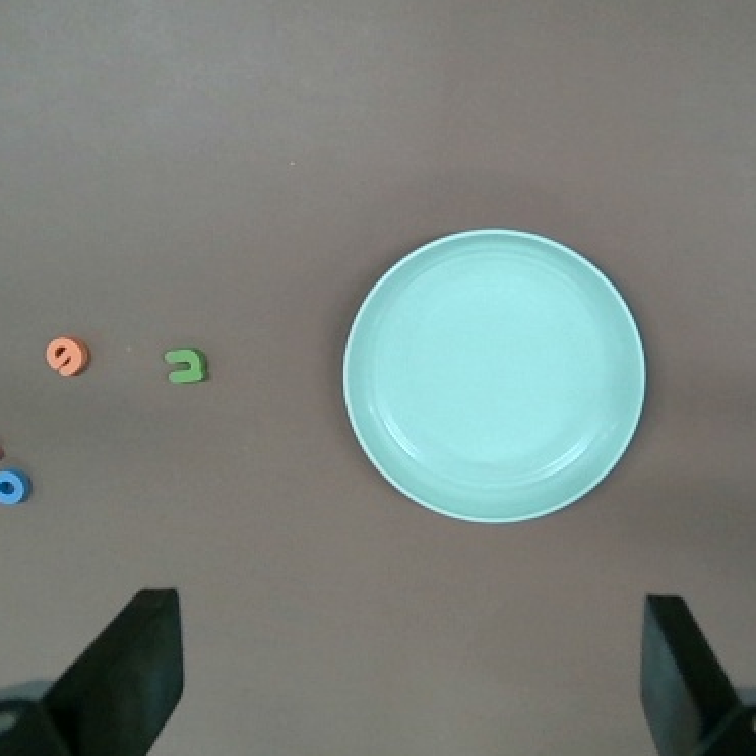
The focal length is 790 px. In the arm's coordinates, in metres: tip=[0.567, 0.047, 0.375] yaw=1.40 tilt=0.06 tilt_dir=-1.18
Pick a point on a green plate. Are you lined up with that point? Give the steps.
Green plate: at (496, 372)
Going straight down, the gripper lands at: (477, 333)
Offset right in the picture: about 0.013 m
Offset up in the picture: about -0.027 m
Picture right, in the arm's axes = (cos(yaw), sin(yaw)) = (cos(1.40), sin(1.40)) = (0.170, 0.985)
Picture up, in the arm's axes = (-sin(yaw), cos(yaw)) = (-0.985, 0.170)
Move = offset right * picture right + offset up * picture up = 0.013 * (0.170, 0.985) + (-0.027) * (-0.985, 0.170) = (0.029, 0.008) m
Goal = tip + move = (0.567, 0.047) + (0.029, 0.008) = (0.596, 0.055) m
Distance to move = sqrt(0.029^2 + 0.008^2) = 0.030 m
Lined up (within 0.02 m)? 0.030 >= 0.02, so no
